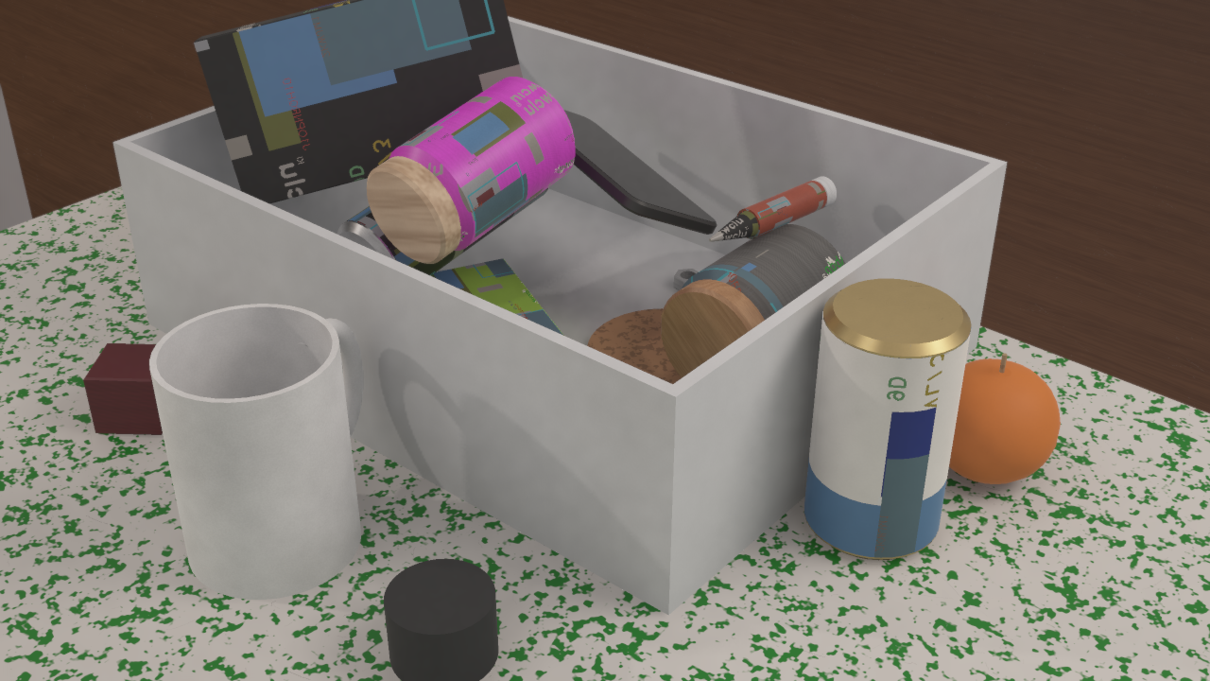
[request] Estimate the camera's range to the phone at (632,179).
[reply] ~81.5 centimetres
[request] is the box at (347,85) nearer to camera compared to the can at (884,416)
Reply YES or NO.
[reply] NO
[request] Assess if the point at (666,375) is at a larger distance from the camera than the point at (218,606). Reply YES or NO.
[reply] YES
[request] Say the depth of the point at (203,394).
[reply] ~66.9 centimetres
